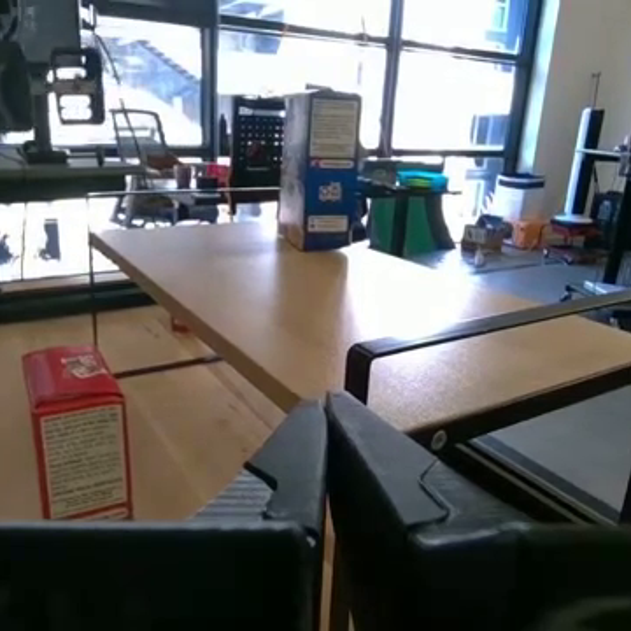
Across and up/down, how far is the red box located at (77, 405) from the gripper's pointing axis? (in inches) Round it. 4in to the left and 3in down.
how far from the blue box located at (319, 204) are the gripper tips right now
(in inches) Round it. Approx. 14in.
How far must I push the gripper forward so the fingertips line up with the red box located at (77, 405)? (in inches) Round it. Approx. 5in.
